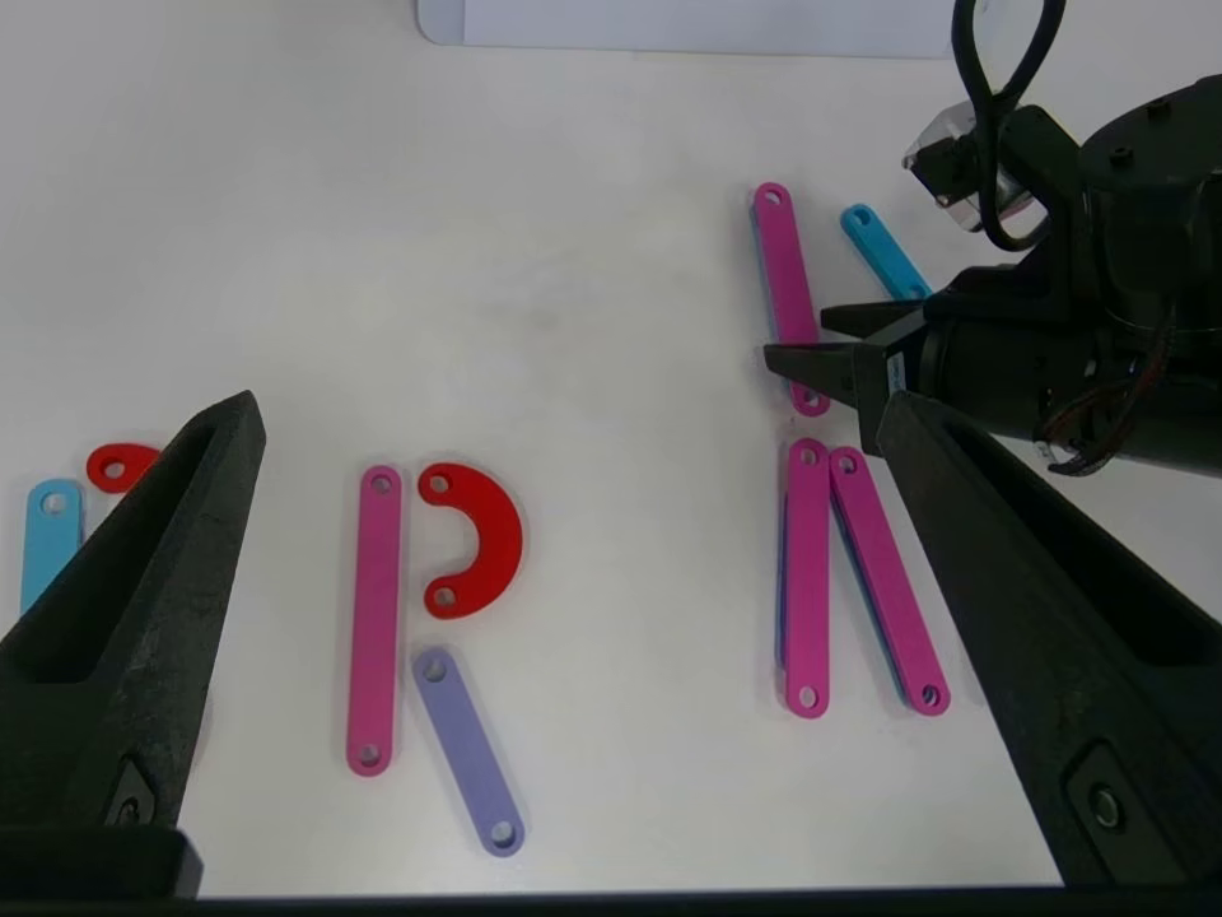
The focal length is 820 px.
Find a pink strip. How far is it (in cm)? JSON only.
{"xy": [374, 645], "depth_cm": 34.3}
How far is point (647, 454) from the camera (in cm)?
39.6
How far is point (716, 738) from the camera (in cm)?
36.1
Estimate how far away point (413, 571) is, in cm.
36.0
